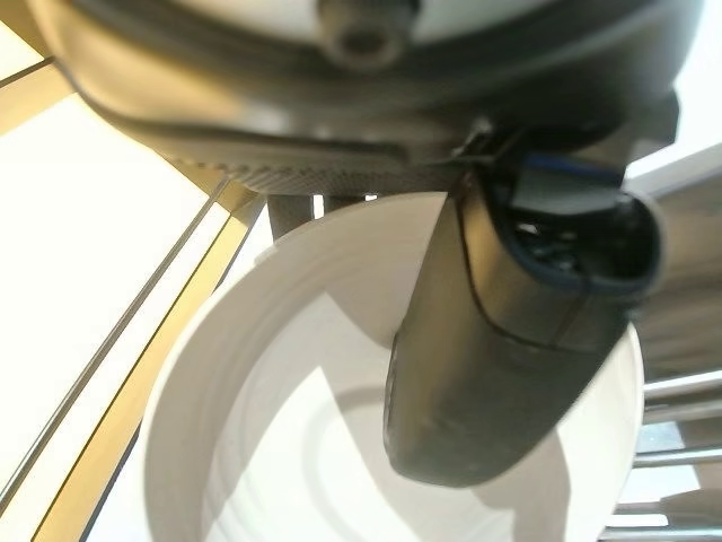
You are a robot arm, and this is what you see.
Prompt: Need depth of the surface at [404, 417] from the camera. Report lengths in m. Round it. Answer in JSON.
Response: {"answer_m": 0.08}

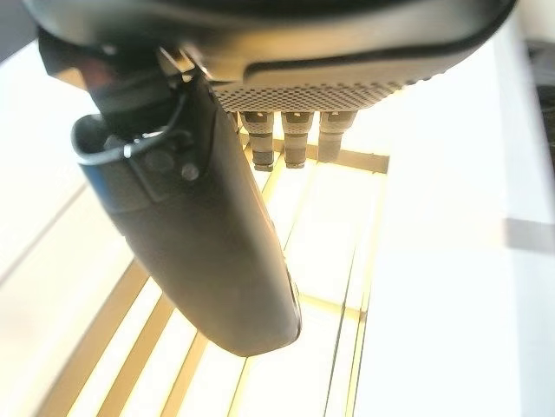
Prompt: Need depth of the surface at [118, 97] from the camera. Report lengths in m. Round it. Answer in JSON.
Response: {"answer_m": 0.05}

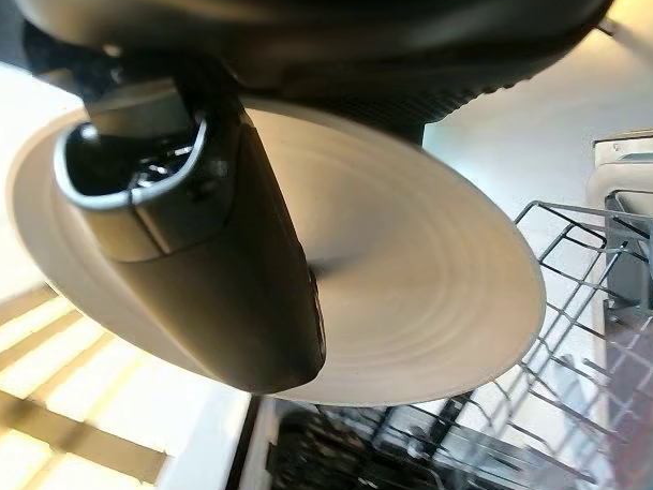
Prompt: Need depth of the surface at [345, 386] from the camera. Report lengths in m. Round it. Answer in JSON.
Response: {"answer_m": 0.19}

